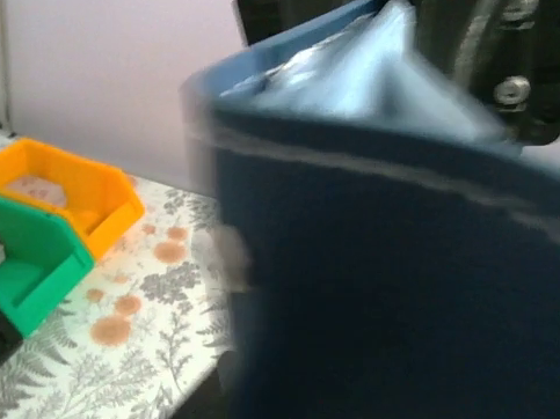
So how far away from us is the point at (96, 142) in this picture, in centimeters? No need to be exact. 88 cm
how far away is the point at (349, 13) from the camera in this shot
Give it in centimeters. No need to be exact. 9 cm
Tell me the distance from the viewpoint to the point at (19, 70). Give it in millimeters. 830 mm
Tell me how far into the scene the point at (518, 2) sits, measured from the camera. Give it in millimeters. 105 mm
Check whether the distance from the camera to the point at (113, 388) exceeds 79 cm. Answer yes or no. No
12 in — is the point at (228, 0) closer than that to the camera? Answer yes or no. No
